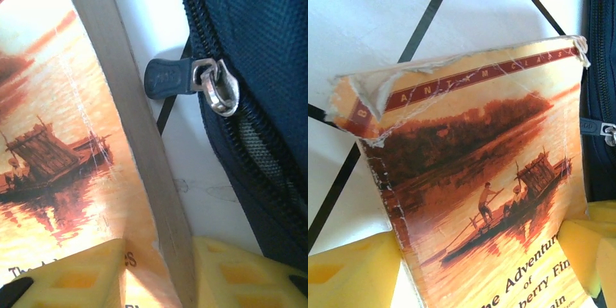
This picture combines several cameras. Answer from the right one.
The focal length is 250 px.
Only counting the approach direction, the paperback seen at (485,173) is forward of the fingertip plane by 0.015 meters.
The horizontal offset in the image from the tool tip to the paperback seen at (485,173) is 0.006 meters to the left.
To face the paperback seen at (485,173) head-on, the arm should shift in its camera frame up.
